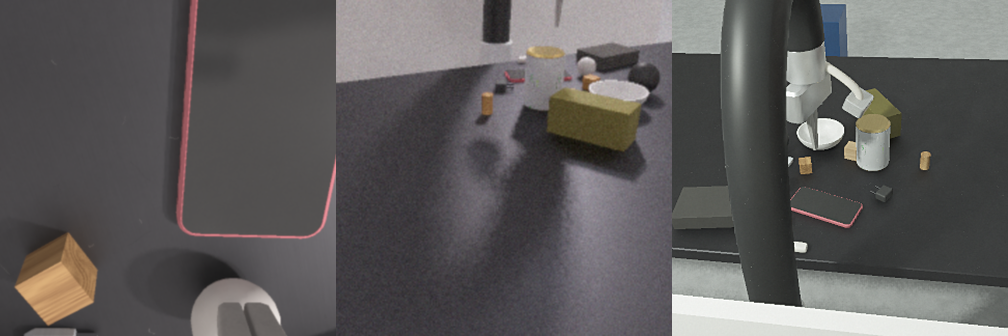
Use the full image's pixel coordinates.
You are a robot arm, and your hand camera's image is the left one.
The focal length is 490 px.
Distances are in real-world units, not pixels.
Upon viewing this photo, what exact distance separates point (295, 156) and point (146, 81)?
74 mm

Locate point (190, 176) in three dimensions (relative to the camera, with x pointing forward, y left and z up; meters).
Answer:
(0.224, -0.010, -0.004)

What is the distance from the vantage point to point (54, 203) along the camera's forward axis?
234 millimetres

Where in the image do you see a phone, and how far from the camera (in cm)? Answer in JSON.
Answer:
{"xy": [269, 86], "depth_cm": 21.0}

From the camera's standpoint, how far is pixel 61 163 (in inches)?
8.90

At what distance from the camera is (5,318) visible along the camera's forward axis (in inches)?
10.19

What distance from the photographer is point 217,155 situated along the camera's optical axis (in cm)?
22.1

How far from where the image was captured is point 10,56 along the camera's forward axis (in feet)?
0.675

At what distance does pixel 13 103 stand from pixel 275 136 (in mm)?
118

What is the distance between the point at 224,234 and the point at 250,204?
1.9 centimetres

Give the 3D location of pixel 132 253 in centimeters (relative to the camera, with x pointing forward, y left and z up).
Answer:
(24.7, 1.8, -4.4)

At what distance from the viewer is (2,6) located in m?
0.198

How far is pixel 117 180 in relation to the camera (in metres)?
0.231

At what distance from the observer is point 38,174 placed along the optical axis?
227mm

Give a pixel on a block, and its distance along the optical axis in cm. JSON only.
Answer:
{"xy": [57, 279], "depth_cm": 22.0}
